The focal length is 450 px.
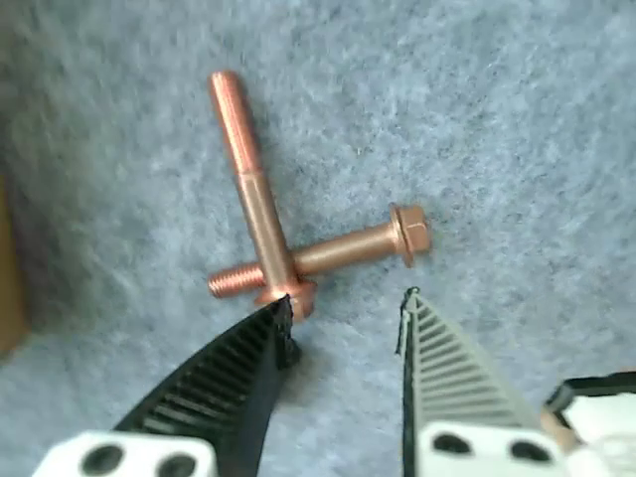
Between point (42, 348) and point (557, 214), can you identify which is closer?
point (557, 214)

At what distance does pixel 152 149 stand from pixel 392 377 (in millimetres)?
117

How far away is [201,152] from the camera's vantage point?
0.460ft

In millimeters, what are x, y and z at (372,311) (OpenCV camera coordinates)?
(19, 26, 160)

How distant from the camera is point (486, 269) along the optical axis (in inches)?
6.00

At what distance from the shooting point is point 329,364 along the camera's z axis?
0.556 ft

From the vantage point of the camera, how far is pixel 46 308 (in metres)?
0.164

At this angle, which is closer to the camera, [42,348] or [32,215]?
[32,215]

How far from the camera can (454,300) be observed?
15.7 centimetres

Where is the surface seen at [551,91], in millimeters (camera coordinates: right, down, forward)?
(67, -42, 130)

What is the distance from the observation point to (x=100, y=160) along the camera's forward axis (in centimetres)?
14.2

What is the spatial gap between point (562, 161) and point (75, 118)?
0.491 feet

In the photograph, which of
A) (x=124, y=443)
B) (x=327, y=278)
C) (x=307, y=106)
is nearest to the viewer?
(x=124, y=443)

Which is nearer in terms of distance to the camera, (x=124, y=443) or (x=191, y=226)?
(x=124, y=443)

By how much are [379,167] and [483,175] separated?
3.3 cm

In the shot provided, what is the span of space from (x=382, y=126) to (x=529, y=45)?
45 mm

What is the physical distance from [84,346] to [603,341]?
191 millimetres

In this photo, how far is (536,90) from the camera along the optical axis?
130 millimetres

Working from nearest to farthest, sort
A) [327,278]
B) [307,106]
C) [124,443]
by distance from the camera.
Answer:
[124,443]
[307,106]
[327,278]

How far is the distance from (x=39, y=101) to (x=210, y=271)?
0.073 m

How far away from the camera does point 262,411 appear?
101 millimetres

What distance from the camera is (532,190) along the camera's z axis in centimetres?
14.1

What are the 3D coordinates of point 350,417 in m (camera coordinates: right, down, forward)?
(0.013, 0.072, 0.179)
